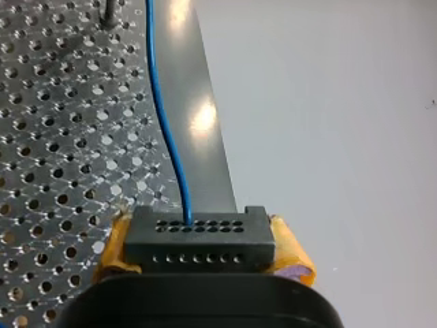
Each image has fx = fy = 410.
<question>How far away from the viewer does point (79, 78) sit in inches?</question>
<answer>12.5 inches.</answer>
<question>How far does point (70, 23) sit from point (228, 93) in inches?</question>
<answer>29.4 inches.</answer>
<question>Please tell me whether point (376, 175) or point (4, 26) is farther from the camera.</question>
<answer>Point (376, 175).</answer>
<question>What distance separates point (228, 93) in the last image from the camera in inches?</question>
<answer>41.3 inches.</answer>
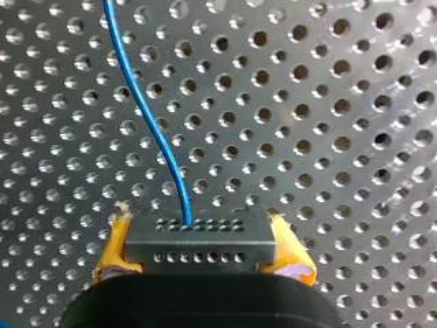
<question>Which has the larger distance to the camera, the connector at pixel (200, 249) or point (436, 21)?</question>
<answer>Point (436, 21).</answer>
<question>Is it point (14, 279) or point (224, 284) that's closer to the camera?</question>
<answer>Point (224, 284).</answer>
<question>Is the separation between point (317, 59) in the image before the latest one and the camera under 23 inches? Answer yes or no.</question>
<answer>No.</answer>
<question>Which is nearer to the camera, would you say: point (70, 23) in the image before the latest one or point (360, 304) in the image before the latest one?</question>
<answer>Point (70, 23) in the image before the latest one.</answer>
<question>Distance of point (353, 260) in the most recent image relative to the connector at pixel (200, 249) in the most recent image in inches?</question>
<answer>6.5 inches.</answer>
